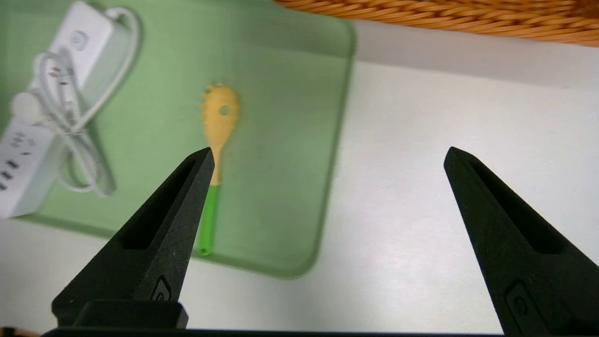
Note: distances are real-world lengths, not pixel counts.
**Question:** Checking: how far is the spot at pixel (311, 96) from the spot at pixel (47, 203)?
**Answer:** ~12.6 inches.

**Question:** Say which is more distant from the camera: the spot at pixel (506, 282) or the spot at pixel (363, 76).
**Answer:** The spot at pixel (363, 76).

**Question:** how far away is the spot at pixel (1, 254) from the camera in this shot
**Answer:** ~14.0 inches.

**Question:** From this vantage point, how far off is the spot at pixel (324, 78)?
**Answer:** ~11.8 inches.

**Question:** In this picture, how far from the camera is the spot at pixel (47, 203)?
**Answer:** ~13.4 inches.

